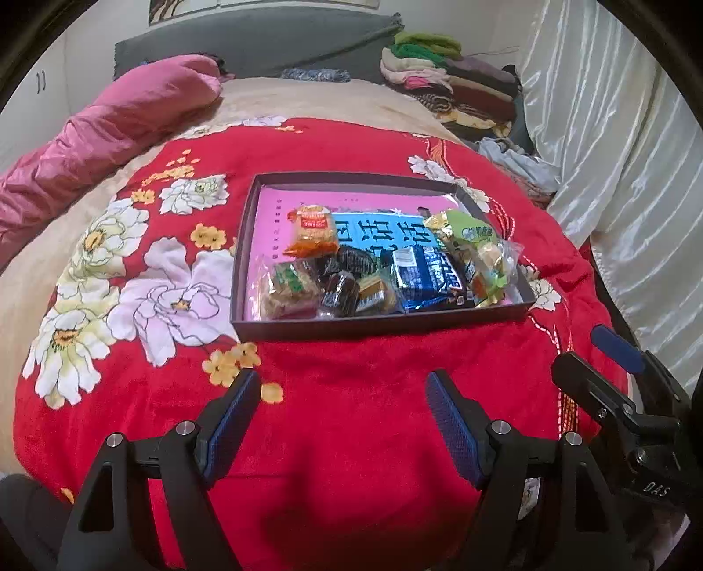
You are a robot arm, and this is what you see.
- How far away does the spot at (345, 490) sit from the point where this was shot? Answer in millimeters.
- 153 mm from the camera.
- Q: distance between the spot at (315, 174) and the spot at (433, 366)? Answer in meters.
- Roughly 0.276 m.
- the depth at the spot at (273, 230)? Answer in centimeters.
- It's about 29.0 cm away.
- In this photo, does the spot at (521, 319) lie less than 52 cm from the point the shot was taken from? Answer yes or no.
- yes
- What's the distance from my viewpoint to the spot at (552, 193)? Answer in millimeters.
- It's roughly 1074 mm from the lens.
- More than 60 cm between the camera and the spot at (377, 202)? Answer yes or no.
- no
